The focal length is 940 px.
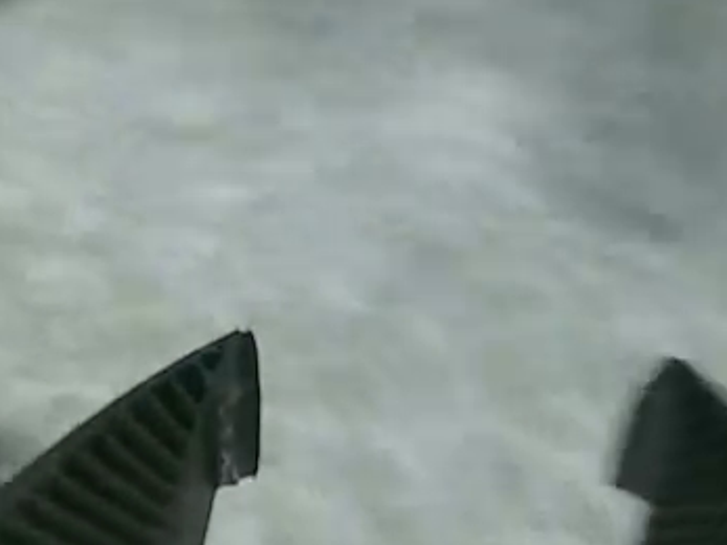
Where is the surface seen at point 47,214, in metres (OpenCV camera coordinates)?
(-0.058, -0.011, 0.171)

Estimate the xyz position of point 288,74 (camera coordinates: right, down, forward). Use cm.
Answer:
(-1.3, -3.3, 15.5)

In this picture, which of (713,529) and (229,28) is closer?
(713,529)

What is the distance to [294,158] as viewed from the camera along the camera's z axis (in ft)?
0.528

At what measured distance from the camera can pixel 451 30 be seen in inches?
5.88

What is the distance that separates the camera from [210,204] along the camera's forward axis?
0.166m

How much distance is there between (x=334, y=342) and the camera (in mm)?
173

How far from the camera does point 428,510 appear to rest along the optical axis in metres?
0.183

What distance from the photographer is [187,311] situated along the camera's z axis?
0.573ft

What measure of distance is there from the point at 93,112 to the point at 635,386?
106 mm

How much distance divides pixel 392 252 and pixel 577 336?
35 mm

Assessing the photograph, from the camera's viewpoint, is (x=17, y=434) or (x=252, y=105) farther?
(x=17, y=434)

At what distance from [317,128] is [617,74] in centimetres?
4.9

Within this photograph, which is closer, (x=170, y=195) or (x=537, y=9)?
(x=537, y=9)

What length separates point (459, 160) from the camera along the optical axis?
0.157m

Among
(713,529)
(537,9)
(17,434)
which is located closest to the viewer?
(713,529)

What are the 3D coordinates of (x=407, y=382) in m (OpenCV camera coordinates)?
(0.008, 0.020, 0.174)

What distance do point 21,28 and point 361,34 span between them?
59mm

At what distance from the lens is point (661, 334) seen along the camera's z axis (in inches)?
6.44

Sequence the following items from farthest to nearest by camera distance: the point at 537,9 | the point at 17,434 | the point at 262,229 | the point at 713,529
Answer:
the point at 17,434
the point at 262,229
the point at 537,9
the point at 713,529

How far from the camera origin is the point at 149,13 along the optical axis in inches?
6.09

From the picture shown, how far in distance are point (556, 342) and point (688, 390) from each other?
0.174 feet
